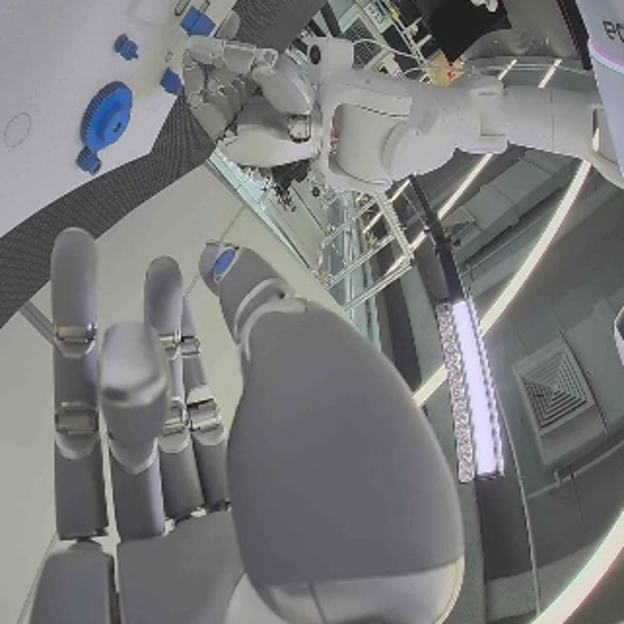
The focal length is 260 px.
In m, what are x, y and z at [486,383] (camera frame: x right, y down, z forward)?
(0.440, 0.125, 0.582)

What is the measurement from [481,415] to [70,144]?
819 millimetres

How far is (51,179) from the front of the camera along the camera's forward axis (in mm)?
161

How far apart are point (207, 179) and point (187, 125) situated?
945 mm

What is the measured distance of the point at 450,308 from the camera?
687mm

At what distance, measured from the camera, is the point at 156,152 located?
0.38 meters

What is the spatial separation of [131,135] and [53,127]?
0.502 ft

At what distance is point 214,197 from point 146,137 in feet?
3.58

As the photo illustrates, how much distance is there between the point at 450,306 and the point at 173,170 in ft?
2.47

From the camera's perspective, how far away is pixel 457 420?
58.3 centimetres

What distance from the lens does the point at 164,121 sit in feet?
1.07

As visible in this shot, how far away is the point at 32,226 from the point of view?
168 millimetres

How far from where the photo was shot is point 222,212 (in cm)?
137.1

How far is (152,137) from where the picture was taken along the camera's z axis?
324mm

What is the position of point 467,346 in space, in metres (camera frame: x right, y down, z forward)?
(0.406, 0.060, 0.633)

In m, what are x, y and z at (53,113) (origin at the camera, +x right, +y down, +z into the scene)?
(-0.188, -0.137, 0.119)

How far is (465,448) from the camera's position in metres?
0.56
